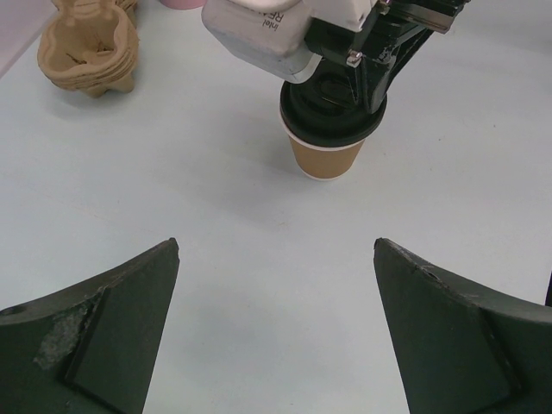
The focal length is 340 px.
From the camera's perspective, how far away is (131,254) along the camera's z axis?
0.35m

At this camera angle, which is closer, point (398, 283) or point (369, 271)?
point (398, 283)

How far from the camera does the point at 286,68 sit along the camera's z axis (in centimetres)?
18.7

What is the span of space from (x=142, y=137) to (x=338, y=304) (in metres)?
0.29

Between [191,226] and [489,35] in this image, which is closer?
[191,226]

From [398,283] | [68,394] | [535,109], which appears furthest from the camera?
[535,109]

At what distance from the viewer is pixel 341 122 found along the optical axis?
0.883 feet

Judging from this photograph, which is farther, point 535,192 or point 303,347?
point 535,192

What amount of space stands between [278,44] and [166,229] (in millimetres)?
244

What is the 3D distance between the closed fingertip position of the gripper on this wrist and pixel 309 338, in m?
0.19

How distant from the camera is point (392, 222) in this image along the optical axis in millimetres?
341

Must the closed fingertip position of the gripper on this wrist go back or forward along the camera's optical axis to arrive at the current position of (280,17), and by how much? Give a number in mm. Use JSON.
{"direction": "forward", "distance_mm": 25}

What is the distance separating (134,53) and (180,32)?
10.0 cm

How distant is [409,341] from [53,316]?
0.336 ft

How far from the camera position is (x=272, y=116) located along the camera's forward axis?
0.40 metres

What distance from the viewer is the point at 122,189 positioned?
1.246 feet

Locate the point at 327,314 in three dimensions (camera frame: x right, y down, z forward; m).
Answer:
(0.045, 0.097, 0.313)

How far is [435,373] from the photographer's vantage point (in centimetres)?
9.4

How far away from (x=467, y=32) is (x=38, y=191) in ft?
1.84

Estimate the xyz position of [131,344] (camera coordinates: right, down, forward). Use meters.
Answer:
(-0.046, 0.042, 0.103)

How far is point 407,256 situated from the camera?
12.1 centimetres

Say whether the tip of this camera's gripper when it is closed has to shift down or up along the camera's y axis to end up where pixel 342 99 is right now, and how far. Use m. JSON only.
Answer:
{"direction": "up", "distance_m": 0.107}

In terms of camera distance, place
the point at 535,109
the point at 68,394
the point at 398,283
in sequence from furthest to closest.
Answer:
the point at 535,109 > the point at 398,283 > the point at 68,394

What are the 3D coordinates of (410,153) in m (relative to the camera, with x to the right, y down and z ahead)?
(0.144, -0.061, 0.368)

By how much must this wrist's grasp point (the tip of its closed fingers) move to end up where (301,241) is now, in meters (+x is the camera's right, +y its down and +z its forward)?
(0.024, 0.015, 0.192)

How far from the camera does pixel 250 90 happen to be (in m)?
0.42

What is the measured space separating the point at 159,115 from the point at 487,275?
40.0 centimetres
